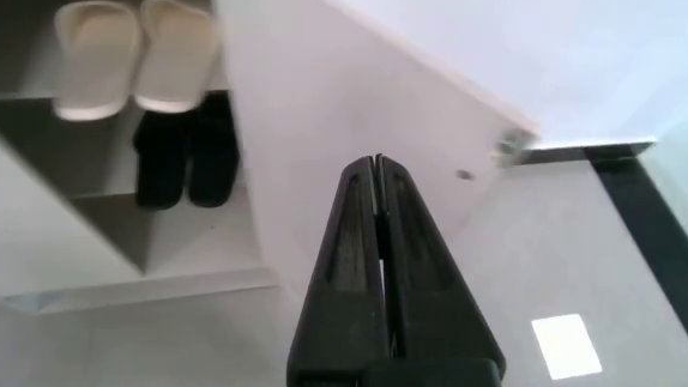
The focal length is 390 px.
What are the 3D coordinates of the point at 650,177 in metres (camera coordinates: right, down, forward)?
(0.998, -0.051, 1.259)

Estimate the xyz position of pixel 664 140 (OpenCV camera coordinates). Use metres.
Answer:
(1.011, -0.167, 1.217)

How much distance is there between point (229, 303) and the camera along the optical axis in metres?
1.036

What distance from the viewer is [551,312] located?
105.9 centimetres

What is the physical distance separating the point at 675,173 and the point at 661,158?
6.0 cm

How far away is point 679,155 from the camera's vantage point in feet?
3.877

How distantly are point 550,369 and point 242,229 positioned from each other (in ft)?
2.807

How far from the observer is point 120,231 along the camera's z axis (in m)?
0.908

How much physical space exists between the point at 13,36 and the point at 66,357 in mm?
791

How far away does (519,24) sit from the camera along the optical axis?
79.4 cm

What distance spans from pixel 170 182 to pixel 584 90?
992 millimetres

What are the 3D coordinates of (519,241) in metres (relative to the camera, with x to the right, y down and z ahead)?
(0.518, 0.142, 1.152)

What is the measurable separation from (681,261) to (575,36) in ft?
2.606

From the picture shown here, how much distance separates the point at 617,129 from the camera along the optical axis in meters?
1.148

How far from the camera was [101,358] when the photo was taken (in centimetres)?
97.0

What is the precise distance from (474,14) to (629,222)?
0.869 meters

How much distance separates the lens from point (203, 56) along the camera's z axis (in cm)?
52.0

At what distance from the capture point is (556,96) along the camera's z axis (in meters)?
1.003

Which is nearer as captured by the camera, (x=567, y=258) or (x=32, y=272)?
(x=32, y=272)

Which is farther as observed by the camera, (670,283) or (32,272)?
(670,283)
